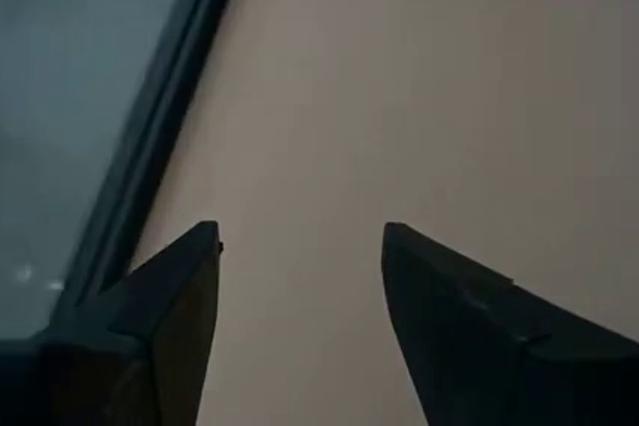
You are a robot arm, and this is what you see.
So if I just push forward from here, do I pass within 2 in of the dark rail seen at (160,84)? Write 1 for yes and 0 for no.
0
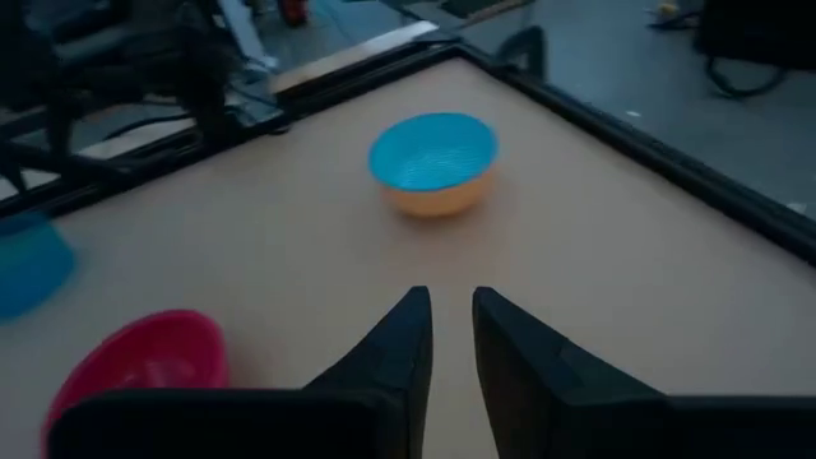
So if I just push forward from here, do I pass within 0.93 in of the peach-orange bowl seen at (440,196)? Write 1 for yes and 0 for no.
0
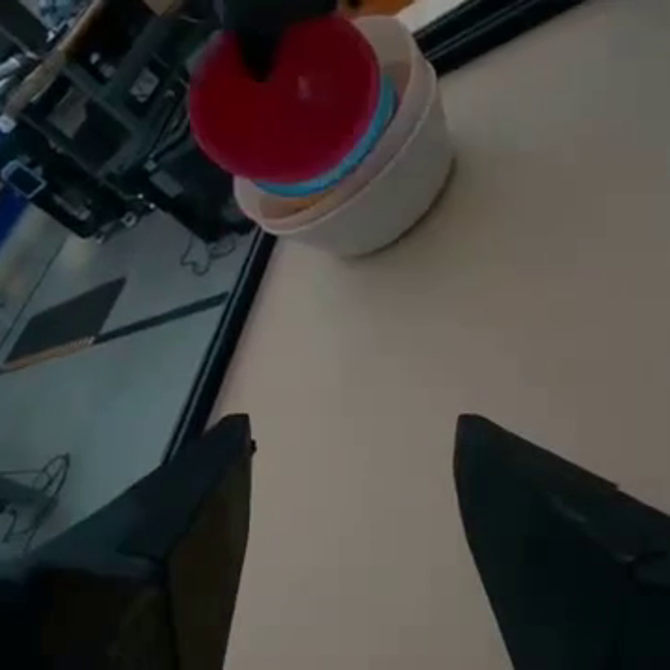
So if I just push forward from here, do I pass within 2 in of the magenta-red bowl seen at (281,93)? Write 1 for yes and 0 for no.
0
